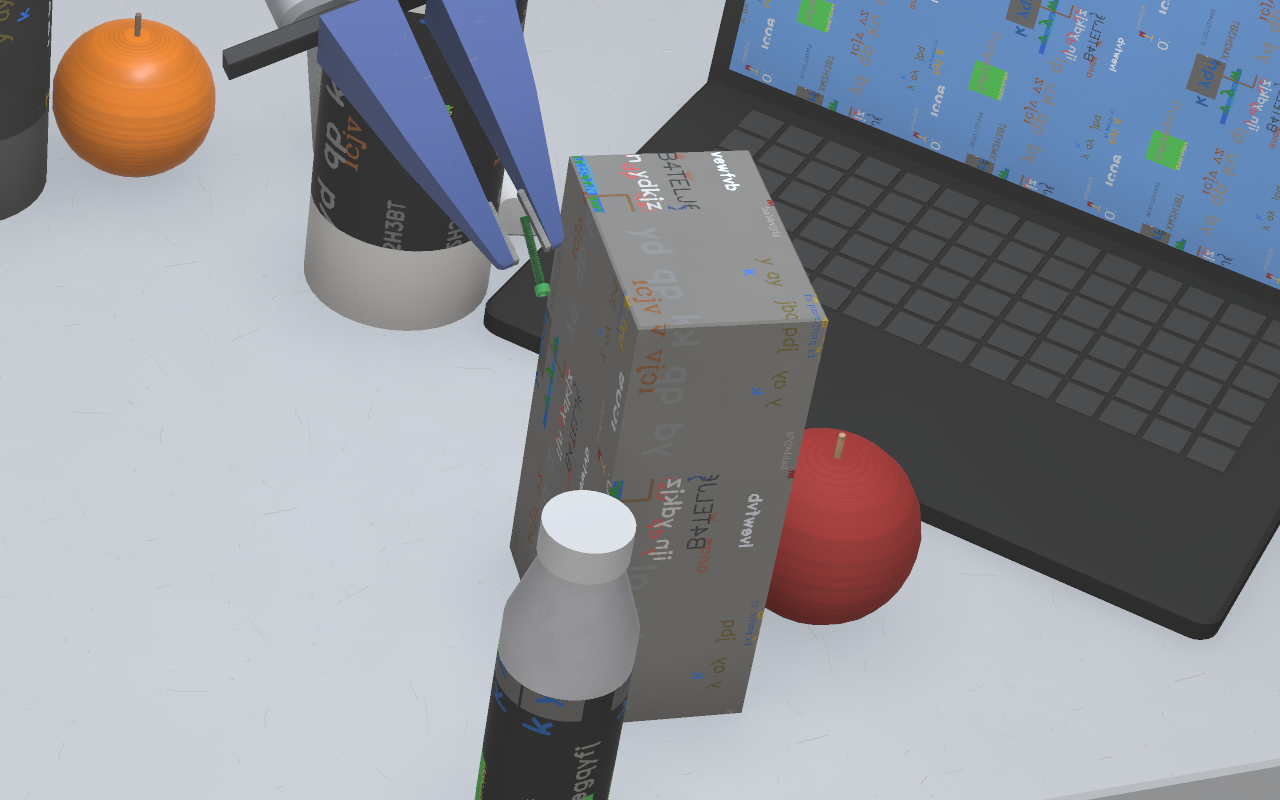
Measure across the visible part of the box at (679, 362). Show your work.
Real size ≈ 20.4 cm
Edges: (624, 721), (712, 151)
Apparent size = √((712 − 624)² + (721 − 151)²) = 577 px
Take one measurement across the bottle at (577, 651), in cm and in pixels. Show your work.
Real size ≈ 4.3 cm
Edges: (499, 639), (633, 661)
Apparent size = √((633 − 499)² + (661 − 639)²) = 136 px
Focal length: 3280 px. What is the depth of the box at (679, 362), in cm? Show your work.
Depth = focal length × real size ÷ apparent size = 3280 × 20.4 ÷ 577 = 116.0 cm
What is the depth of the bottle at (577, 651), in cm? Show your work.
Depth = focal length × real size ÷ apparent size = 3280 × 4.3 ÷ 136 = 103.7 cm
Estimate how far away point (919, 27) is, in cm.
141.1
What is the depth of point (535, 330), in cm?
130.9
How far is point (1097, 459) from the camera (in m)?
1.29
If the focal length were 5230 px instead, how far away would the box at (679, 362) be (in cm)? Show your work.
Depth = focal length × real size ÷ apparent size = 5230 × 20.4 ÷ 577 = 184.9 cm
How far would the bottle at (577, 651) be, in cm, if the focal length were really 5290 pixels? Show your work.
Depth = focal length × real size ÷ apparent size = 5290 × 4.3 ÷ 136 = 167.3 cm
